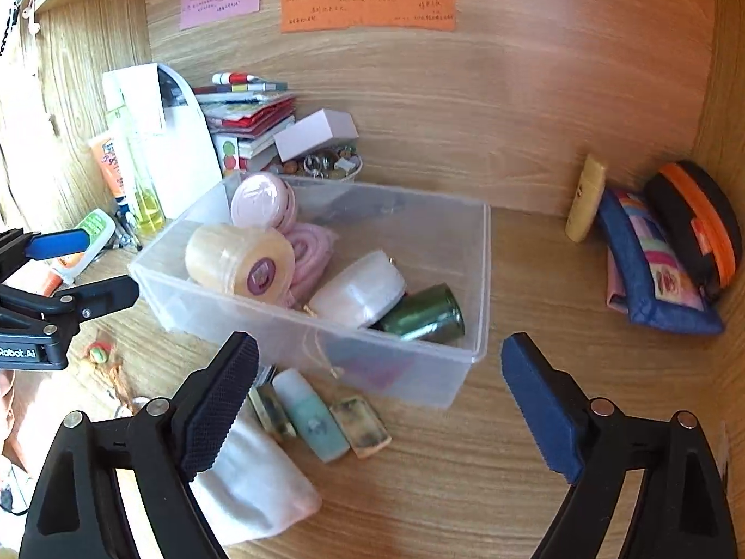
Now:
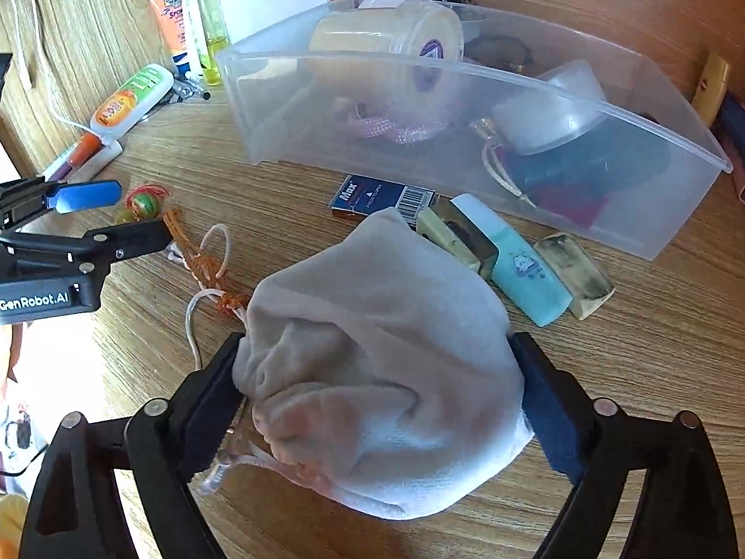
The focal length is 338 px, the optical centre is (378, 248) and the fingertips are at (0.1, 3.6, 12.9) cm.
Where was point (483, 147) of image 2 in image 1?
[304, 334]
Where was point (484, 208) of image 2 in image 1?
[300, 381]
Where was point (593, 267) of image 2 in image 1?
[373, 423]
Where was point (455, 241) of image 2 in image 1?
[264, 412]
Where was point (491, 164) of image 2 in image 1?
[309, 347]
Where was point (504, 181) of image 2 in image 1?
[318, 359]
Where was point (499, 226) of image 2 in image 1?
[304, 396]
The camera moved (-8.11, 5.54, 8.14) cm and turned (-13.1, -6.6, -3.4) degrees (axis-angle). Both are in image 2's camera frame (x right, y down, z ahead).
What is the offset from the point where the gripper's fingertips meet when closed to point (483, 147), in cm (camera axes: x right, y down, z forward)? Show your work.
In image 1: (304, 334)
Lens distortion: too large to triangulate
Depth by eye ≈ 13.8 cm
Right of the camera ≈ 4.6 cm
Down from the camera ≈ -4.4 cm
From the fingertips = (right, down, depth) - fingertips = (4.6, -4.4, 13.8) - (0.1, 3.6, 12.9) = (4.5, -8.0, 0.9) cm
Between the fingers? no
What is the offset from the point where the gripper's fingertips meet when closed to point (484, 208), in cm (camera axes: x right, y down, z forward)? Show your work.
In image 1: (300, 381)
Lens distortion: too large to triangulate
Depth by eye ≈ 15.0 cm
Right of the camera ≈ 4.9 cm
Down from the camera ≈ -1.9 cm
From the fingertips = (right, down, depth) - fingertips = (4.9, -1.9, 15.0) - (0.1, 3.6, 12.9) = (4.8, -5.5, 2.1) cm
Between the fingers? no
